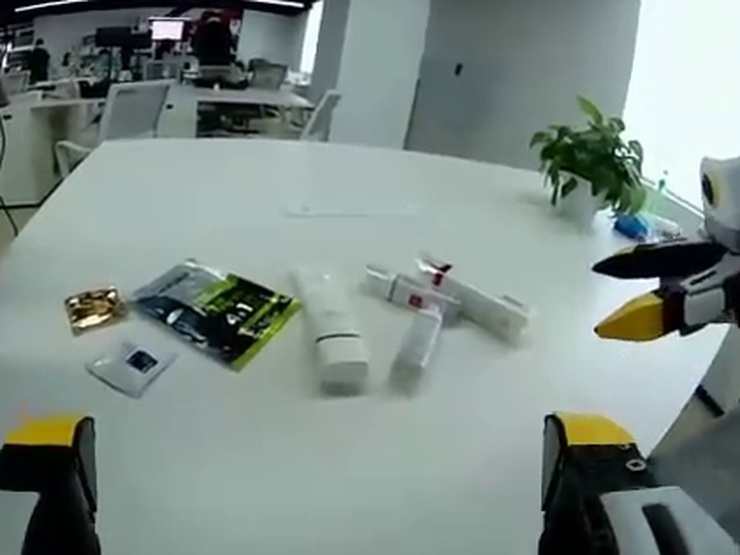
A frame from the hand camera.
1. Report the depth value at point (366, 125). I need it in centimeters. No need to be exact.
299 cm, roughly.
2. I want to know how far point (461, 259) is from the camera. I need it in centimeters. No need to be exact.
Point (461, 259) sits about 59 cm away.
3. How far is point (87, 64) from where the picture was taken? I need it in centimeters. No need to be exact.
Looks like 384 cm.
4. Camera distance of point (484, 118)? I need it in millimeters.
It's about 3128 mm away.
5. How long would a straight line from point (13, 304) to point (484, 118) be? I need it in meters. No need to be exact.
roughly 3.55 m
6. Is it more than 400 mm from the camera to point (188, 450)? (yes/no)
No
